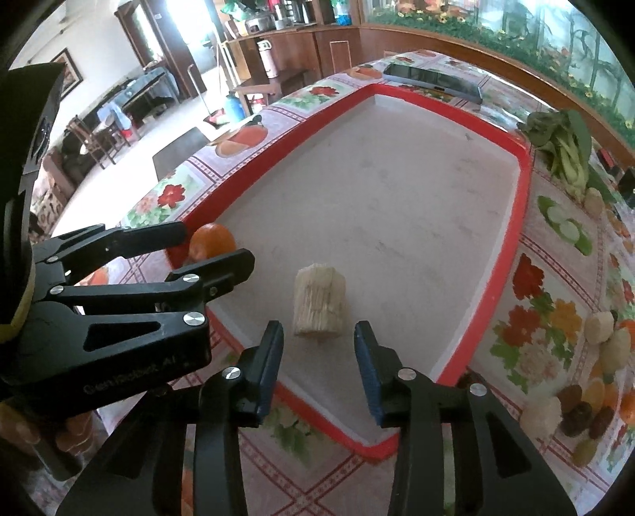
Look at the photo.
How broad is the white chunk seen at (320, 287)?
Approximately 1.1 inches.
Determine the length of the white chunk seen at (320, 287).
Approximately 1.5 inches.
What distance separates the small orange seen at (212, 239) from the white chunk seen at (320, 287)?
Approximately 3.2 inches.
